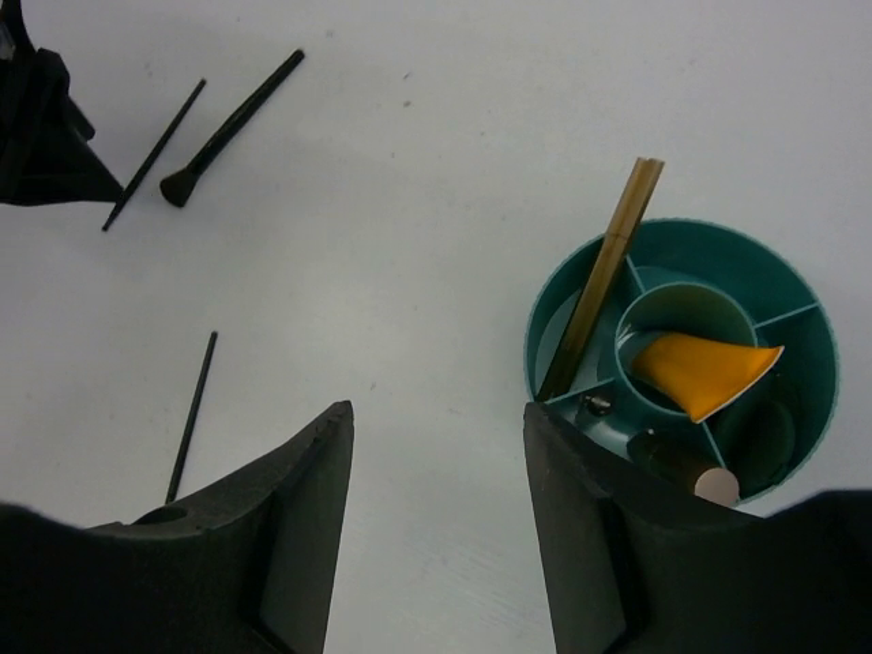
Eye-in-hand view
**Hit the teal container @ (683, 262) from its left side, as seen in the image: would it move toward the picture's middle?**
no

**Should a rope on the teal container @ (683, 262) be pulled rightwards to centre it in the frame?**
no

